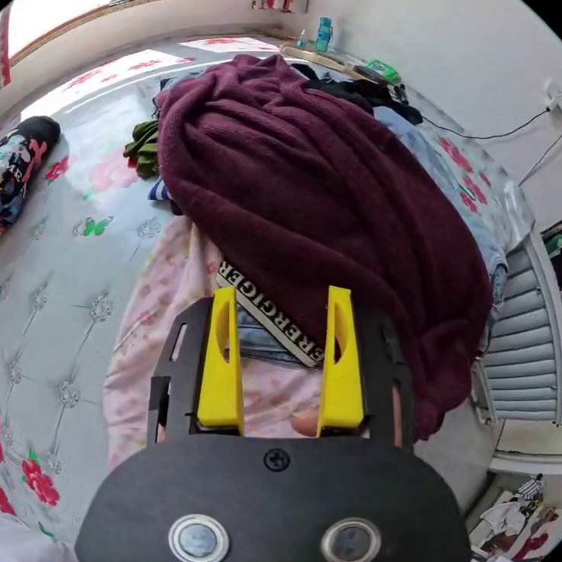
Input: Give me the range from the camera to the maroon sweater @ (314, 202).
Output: 22.4cm.
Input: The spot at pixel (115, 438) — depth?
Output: 13.1cm.
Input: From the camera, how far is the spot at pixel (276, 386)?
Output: 20.4cm.
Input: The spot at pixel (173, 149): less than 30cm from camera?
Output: Yes.
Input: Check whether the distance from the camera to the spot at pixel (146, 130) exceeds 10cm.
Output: Yes.
